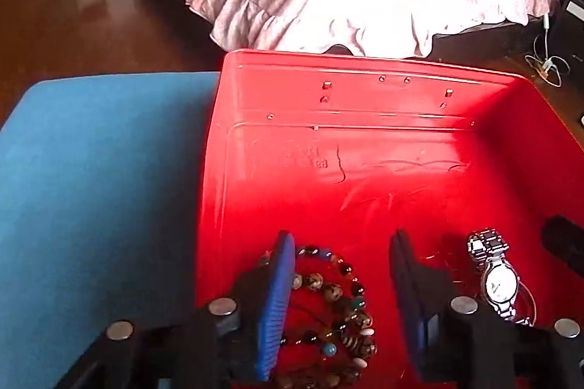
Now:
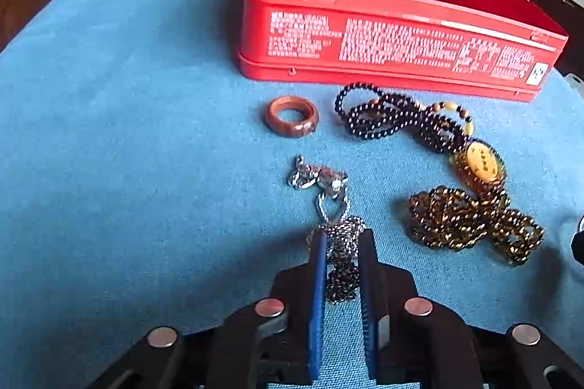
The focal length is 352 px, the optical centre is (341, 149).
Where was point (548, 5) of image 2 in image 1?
[570, 33]
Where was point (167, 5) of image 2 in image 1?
[102, 245]
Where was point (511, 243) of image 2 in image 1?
out of view
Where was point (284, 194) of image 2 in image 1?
out of view
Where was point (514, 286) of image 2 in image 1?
out of view
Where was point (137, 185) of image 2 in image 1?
out of view
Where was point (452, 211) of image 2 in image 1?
out of view
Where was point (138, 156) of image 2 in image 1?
out of view
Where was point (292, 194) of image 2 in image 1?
out of view
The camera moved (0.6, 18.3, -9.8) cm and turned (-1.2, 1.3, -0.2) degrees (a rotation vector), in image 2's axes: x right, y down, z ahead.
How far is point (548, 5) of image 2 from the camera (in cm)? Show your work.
Match in image 1: (570, 33)
Lens distortion: too large to triangulate
Depth by eye ≈ 174.2 cm
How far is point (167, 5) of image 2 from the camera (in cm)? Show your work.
Match in image 1: (102, 245)
Lens distortion: too large to triangulate
Depth by eye ≈ 26.7 cm
